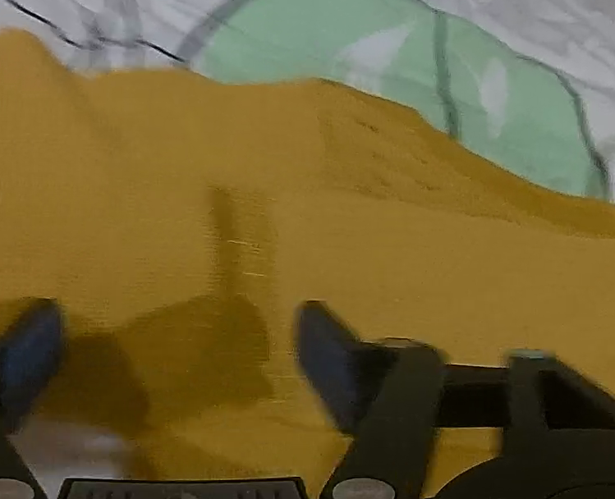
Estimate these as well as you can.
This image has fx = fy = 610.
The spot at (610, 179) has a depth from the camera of 29 centimeters.
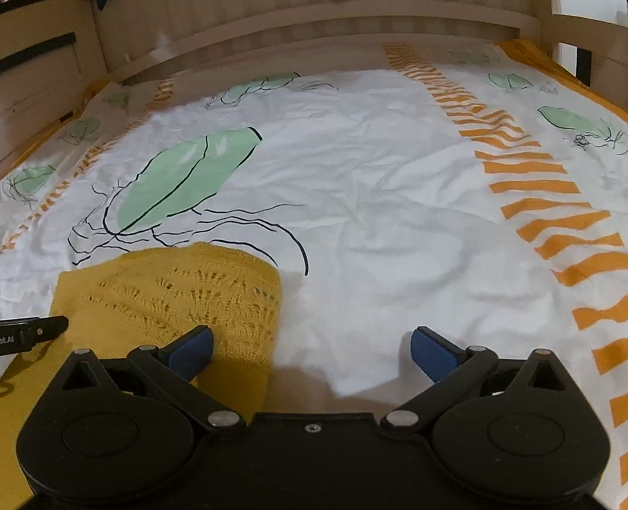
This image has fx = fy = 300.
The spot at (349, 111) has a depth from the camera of 40 centimeters.
